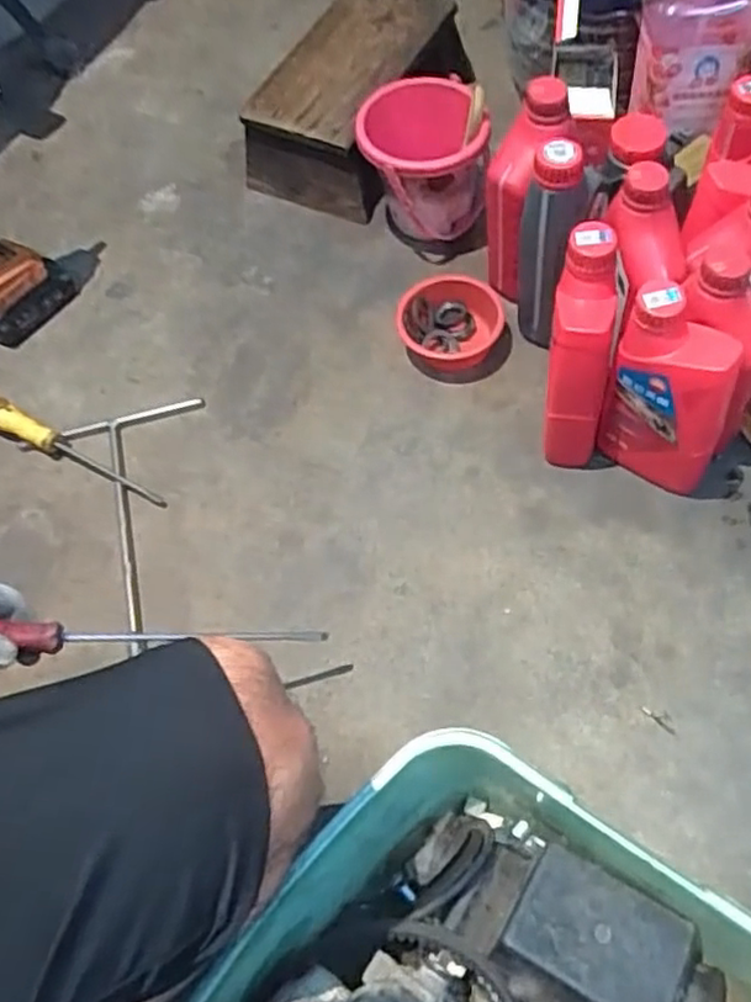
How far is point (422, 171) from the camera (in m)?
0.843
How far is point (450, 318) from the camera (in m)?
0.847
